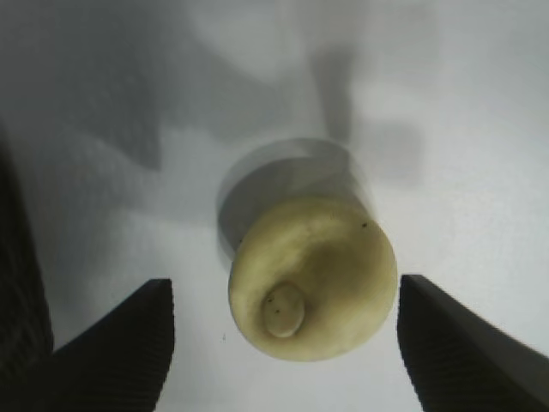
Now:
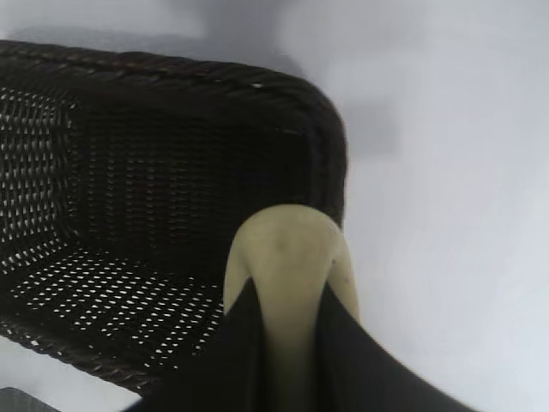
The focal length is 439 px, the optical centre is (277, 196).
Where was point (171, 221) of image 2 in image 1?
out of view
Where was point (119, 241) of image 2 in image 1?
out of view
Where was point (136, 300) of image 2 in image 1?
out of view
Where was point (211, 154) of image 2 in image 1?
out of view
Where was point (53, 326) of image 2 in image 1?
out of view
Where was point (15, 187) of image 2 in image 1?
out of view
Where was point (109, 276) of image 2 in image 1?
out of view
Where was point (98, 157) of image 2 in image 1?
out of view
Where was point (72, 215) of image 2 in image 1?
out of view
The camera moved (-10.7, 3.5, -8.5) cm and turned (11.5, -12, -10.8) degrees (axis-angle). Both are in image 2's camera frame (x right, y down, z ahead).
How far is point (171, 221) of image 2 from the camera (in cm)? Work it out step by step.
In image 1: out of view, so can't triangulate
Depth by eye ≈ 33.3 cm
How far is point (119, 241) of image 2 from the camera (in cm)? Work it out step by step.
In image 1: out of view, so can't triangulate
Depth by eye ≈ 35.2 cm
